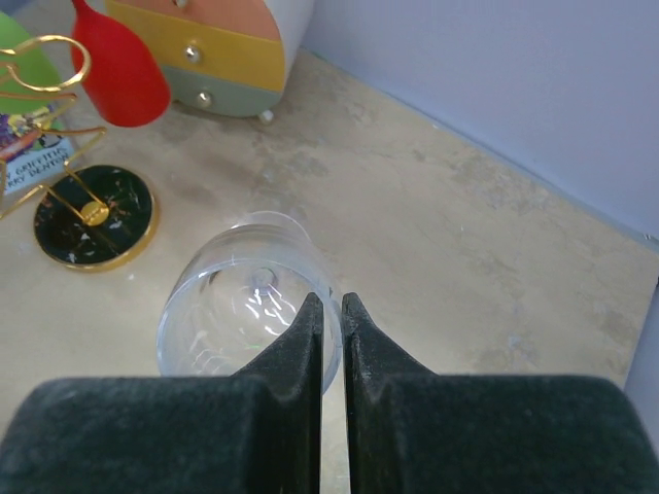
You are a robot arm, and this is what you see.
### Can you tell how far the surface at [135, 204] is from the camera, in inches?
approx. 21.6 inches

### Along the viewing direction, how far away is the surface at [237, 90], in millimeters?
approx. 556 millimeters

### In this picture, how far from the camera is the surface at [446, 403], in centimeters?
approx. 3.3 centimeters

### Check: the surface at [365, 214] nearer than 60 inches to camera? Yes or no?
yes

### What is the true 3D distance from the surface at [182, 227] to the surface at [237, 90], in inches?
approx. 8.1 inches

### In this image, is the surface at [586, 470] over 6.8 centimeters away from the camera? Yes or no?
no

